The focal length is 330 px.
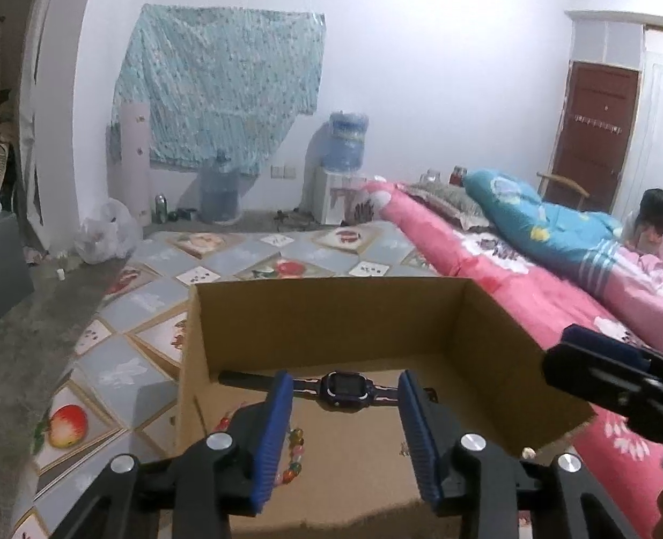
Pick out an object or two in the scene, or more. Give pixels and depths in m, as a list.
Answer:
- cardboard box (325,326): 0.329 m
- bed (529,289): 0.538 m
- watch (341,396): 0.305 m

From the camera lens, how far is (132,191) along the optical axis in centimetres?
168.6

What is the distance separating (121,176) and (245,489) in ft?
6.989

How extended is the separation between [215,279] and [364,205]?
0.595 metres

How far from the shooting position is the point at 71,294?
1108 millimetres

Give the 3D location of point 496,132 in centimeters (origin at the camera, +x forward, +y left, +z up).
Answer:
(220.8, -128.0, 110.9)

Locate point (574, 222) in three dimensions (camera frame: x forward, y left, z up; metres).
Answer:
(0.960, -0.880, 0.195)

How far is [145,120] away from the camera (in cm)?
157.2

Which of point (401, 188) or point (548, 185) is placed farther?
point (548, 185)

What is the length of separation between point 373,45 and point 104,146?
70.06 inches

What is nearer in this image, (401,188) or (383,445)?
(383,445)

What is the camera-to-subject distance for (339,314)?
1.072 feet

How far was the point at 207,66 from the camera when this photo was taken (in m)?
1.639

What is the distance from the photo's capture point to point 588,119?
196.3 centimetres

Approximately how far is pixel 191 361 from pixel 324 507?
155 mm

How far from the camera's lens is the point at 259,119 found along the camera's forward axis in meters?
1.905

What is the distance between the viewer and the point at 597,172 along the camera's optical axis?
6.463 ft

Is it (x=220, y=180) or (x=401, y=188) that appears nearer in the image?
(x=401, y=188)
